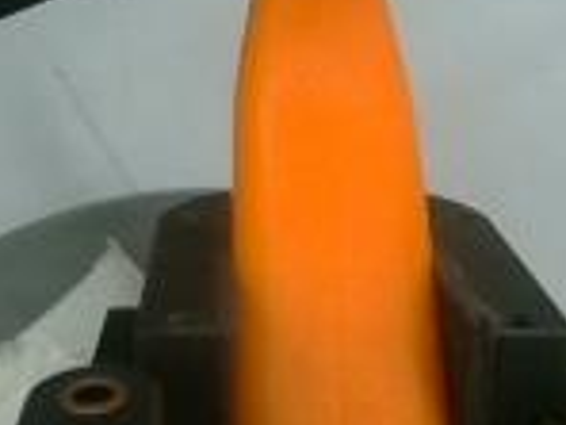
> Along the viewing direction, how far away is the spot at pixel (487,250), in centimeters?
That's 9.2 cm.
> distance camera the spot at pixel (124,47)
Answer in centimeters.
Around 33.7 cm.
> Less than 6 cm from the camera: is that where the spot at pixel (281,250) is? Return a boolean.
false
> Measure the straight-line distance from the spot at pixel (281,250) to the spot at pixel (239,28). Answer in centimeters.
Close to 26.0 cm.
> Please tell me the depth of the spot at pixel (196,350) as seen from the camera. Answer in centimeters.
Roughly 7.6 cm.
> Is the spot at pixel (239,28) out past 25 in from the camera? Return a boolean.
false
